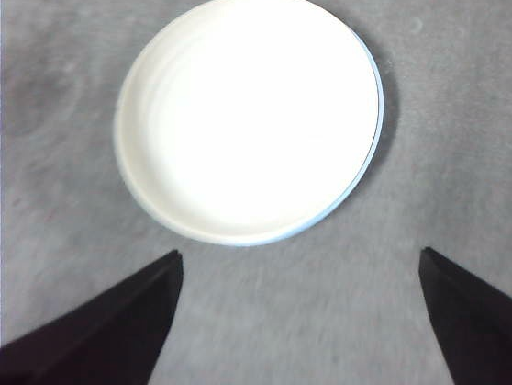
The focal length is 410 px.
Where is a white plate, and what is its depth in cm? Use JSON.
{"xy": [248, 119], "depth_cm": 34.5}
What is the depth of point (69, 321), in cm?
8.3
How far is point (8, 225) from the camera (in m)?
0.372
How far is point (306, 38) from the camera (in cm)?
35.0
